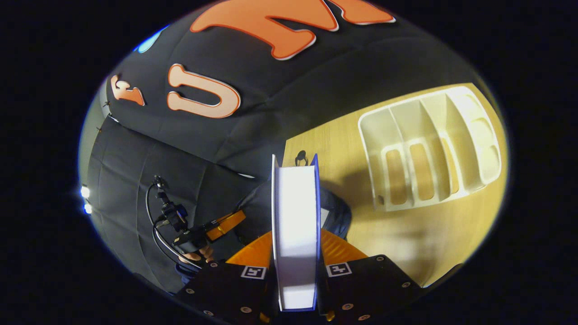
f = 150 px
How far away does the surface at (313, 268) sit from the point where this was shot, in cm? roughly 9.2 centimeters
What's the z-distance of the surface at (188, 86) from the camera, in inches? roughly 13.0 inches
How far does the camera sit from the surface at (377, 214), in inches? roughly 13.8 inches
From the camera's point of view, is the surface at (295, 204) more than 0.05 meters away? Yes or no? yes
